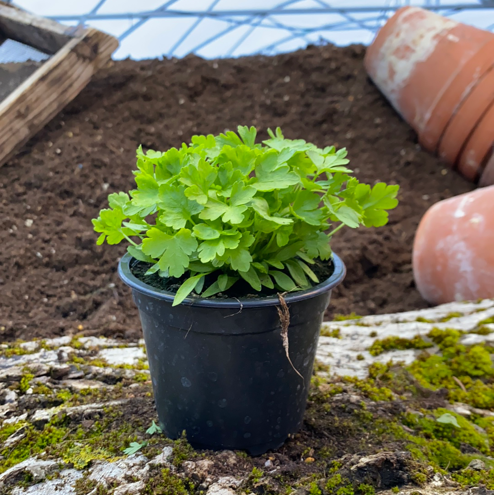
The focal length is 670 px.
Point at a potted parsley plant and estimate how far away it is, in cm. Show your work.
Position in the image: (236, 277)
Edge pixels: (213, 448), (255, 131)
Apparent size = √((255 − 213)² + (448 − 131)²) = 320 px
Real size ≈ 17.1 cm
Depth = focal length × real size ÷ apparent size = 670 × 17.1 ÷ 320 = 35.8 cm
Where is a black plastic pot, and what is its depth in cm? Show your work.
Position in the image: (231, 362)
Edge pixels: (147, 352), (310, 372)
Apparent size = √((310 − 147)² + (372 − 352)²) = 164 px
Real size ≈ 8.9 cm
Depth = focal length × real size ÷ apparent size = 670 × 8.9 ÷ 164 = 36.4 cm
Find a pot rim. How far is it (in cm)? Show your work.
Position in the image: (231, 301)
Edge pixels: (122, 280), (335, 286)
Apparent size = √((335 − 122)² + (286 − 280)²) = 213 px
Real size ≈ 11.2 cm
Depth = focal length × real size ÷ apparent size = 670 × 11.2 ÷ 213 = 35.2 cm
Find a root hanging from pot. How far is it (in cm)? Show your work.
Position in the image: (285, 329)
Edge pixels: (279, 294), (304, 386)
Apparent size = √((304 − 279)² + (386 − 294)²) = 95 px
Real size ≈ 4.9 cm
Depth = focal length × real size ÷ apparent size = 670 × 4.9 ÷ 95 = 34.6 cm
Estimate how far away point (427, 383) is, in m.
0.47
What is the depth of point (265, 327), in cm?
34.9
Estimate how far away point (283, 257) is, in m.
0.36
